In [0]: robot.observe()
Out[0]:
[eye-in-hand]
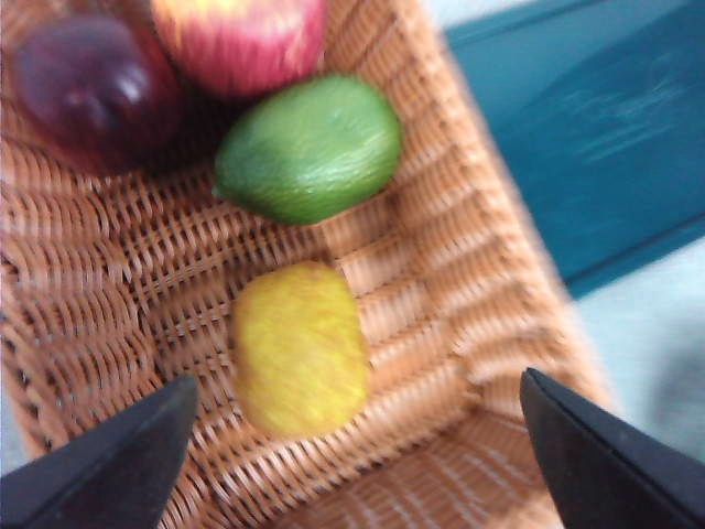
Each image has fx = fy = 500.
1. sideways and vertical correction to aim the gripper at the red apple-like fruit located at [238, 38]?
left 2 inches; up 3 inches
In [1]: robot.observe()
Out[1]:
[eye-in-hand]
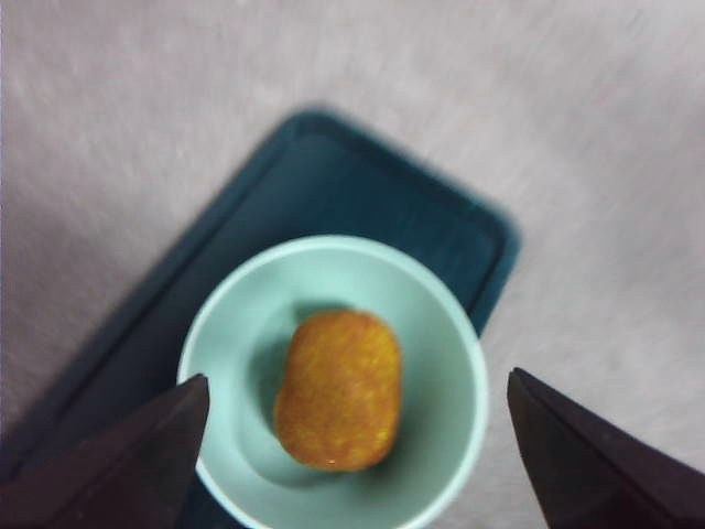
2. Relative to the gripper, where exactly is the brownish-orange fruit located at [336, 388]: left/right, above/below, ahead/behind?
left 0 inches; down 2 inches; forward 3 inches
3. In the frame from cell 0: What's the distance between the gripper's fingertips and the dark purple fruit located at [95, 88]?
~6 inches
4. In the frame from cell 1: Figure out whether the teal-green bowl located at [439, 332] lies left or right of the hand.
right
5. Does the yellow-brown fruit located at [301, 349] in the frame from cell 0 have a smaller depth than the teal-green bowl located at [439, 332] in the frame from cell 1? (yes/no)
yes
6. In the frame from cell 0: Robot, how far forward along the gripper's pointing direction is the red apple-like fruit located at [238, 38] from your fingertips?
~4 inches
